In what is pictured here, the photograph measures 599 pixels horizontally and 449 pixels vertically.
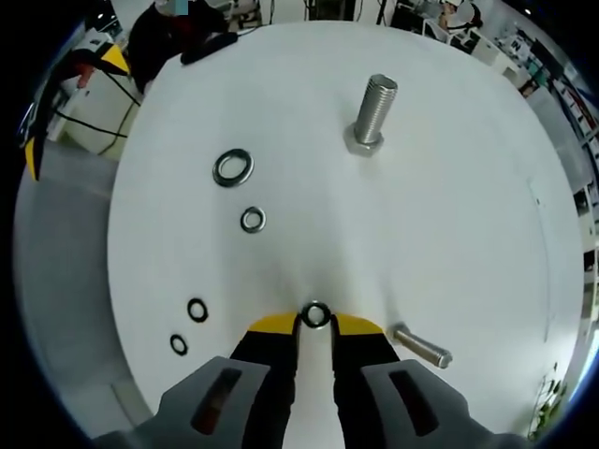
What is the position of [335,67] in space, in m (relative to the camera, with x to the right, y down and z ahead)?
(0.036, -0.201, 0.185)

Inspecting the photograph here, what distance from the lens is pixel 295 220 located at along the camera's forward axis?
0.456 feet

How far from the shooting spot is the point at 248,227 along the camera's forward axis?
13.8 cm

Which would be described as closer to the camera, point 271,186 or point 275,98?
point 271,186

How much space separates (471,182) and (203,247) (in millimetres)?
254

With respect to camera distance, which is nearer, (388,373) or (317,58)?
(388,373)

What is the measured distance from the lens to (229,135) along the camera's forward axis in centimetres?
15.8

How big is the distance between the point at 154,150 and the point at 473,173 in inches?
13.65

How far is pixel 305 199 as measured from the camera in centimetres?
14.3

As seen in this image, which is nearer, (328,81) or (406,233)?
(406,233)

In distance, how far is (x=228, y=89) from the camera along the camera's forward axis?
177mm

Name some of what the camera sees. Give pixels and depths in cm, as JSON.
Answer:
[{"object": "large upright bolt", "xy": [372, 110], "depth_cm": 11.0}, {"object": "small bolt", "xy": [422, 345], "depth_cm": 8.5}, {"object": "large washer", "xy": [231, 168], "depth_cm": 14.9}, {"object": "small washer", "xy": [253, 220], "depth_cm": 13.9}]

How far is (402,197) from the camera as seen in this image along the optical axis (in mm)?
143

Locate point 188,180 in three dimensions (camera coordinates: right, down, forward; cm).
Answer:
(-10.3, -4.3, 14.8)

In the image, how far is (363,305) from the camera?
0.125m

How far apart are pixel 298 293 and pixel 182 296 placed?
9.1cm

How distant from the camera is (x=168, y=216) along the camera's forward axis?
14.0 centimetres

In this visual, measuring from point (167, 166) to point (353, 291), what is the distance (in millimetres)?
199
